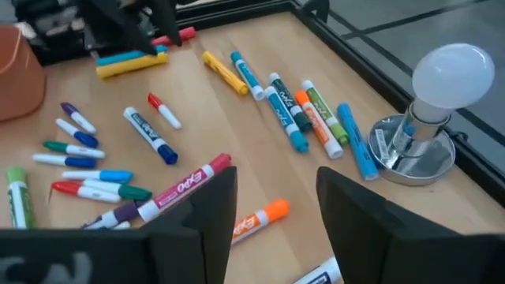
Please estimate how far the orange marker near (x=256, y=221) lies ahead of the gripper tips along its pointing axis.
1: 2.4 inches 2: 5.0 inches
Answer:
2
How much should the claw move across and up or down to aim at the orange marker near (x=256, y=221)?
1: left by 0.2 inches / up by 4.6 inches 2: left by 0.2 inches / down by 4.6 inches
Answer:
2
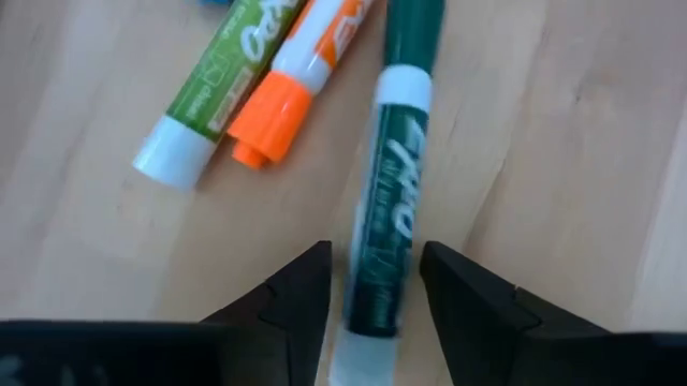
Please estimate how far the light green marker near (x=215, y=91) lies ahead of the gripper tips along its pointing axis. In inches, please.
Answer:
0.4 inches
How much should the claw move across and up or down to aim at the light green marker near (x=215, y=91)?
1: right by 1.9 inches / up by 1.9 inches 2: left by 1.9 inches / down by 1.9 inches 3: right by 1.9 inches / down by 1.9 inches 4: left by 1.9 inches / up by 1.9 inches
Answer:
4
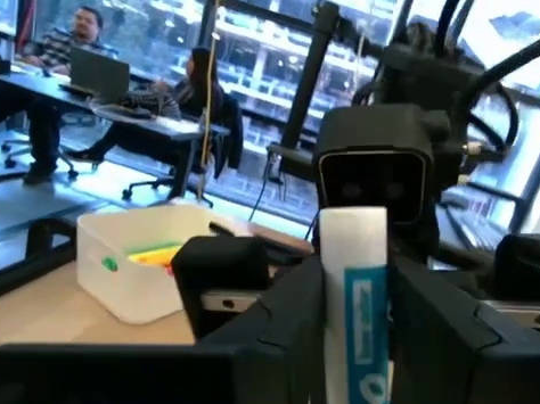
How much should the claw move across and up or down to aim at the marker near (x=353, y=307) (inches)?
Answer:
left by 0.1 inches / down by 0.1 inches
